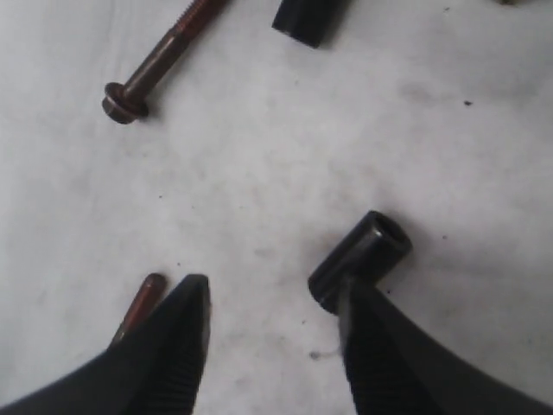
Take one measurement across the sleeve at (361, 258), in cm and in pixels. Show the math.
Real size ~ 3.8 cm
Edges: (318, 302), (397, 223)
Apparent size = sqrt((397 - 318)**2 + (302 - 223)**2) = 112 px
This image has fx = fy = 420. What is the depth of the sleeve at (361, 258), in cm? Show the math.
Distance from the camera = focal length * real size / apparent size = 420 * 3.8 / 112 = 14.2 cm
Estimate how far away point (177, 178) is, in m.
0.190
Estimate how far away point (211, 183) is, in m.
0.182
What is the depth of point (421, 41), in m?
0.137
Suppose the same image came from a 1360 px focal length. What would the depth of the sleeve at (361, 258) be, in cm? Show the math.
Distance from the camera = focal length * real size / apparent size = 1360 * 3.8 / 112 = 46.1 cm
